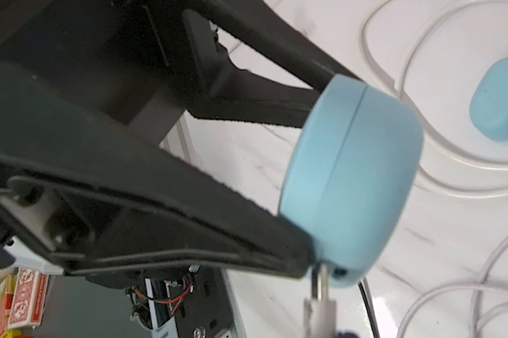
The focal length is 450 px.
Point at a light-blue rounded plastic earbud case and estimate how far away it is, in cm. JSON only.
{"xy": [351, 172], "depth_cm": 9.3}
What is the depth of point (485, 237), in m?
0.329
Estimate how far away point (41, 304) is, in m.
0.674
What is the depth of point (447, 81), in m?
0.390
